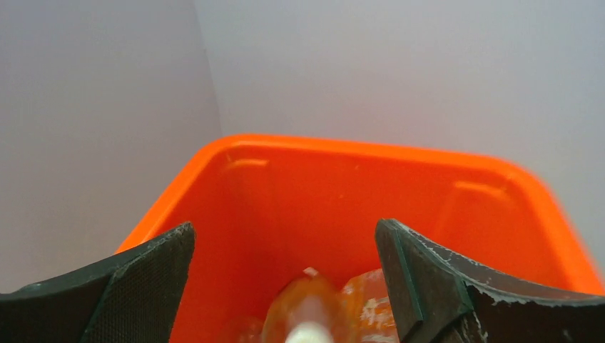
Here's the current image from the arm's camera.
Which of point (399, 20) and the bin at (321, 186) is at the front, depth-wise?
The bin at (321, 186) is closer.
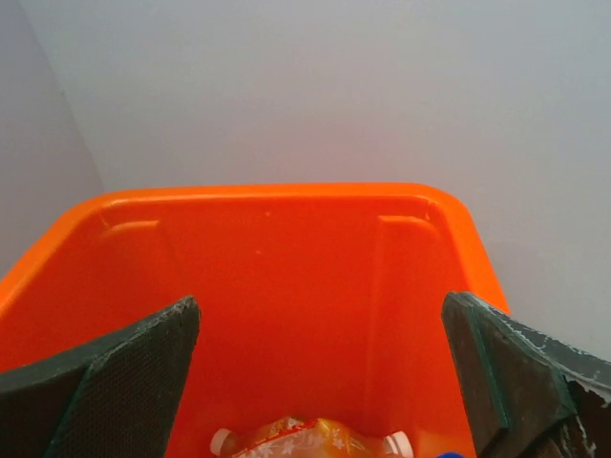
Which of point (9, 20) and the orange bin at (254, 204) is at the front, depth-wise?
The orange bin at (254, 204) is closer.
